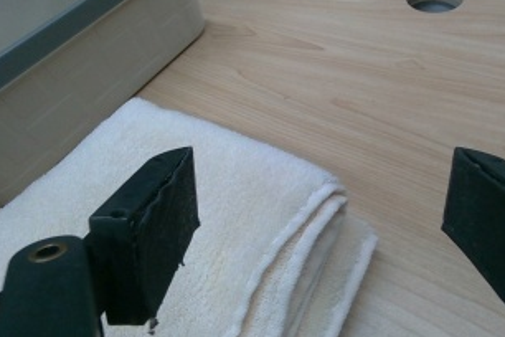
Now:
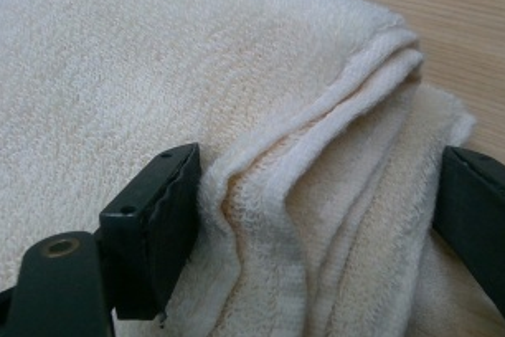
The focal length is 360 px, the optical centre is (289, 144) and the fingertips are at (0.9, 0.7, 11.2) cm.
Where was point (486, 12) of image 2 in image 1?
[394, 165]
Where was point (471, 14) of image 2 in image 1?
[385, 165]
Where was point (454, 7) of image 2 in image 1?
[376, 159]
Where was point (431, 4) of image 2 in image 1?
[363, 155]
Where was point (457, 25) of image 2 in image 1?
[377, 172]
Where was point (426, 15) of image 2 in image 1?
[359, 163]
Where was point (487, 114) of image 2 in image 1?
[388, 233]
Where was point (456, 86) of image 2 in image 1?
[368, 216]
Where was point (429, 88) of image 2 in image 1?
[351, 217]
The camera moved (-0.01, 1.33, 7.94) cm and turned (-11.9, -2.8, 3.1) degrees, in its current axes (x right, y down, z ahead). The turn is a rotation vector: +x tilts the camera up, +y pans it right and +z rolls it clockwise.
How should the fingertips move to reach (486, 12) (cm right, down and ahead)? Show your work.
Same point in image 1: (394, 165)
Lens distortion: small
Without the rotation = (394, 165) rotated by (11.9, 2.8, -3.1) degrees = (414, 83)
Shift in x = 414 - 486 = -72 px
Pixels from centre = 414 - 289 = 125 px
Depth = (focal length * move right - pixels from centre * move ahead) / shift = (360 * (-0.01) - 125 * 7.94) / (-72) = (-3.6 - 992.5) / (-72) = -996.1 / (-72) = 13.8 cm
Right of the camera = (x - centre x) * depth / focal length = (486 - 289) * 13.8 / 360 = 7.6 cm
Down from the camera = (y - centre y) * depth / focal length = (12 - 144) * 13.8 / 360 = -5.1 cm
From the fingertips = (right, down, depth) - fingertips = (7.6, -5.1, 13.8) - (0.9, 0.7, 11.2) = (6.7, -5.8, 2.6) cm
Would closing now pinch that exact spot? no
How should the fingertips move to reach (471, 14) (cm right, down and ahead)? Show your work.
Same point in image 1: (385, 165)
Lens distortion: small
Without the rotation = (385, 165) rotated by (11.9, 2.8, -3.1) degrees = (404, 84)
Shift in y = 84 - 14 = 70 px
Pixels from centre = 84 - 144 = -60 px
Depth = (focal length * move down - pixels from centre * move ahead) / shift = (360 * 1.33 - (-60) * 7.94) / 70 = (478.8 - (-476.4)) / 70 = 955.2 / 70 = 13.6 cm
Right of the camera = (x - centre x) * depth / focal length = (471 - 289) * 13.6 / 360 = 6.9 cm
Down from the camera = (y - centre y) * depth / focal length = (14 - 144) * 13.6 / 360 = -4.9 cm
From the fingertips = (right, down, depth) - fingertips = (6.9, -4.9, 13.6) - (0.9, 0.7, 11.2) = (6.0, -5.6, 2.4) cm
Would closing now pinch that exact spot? no
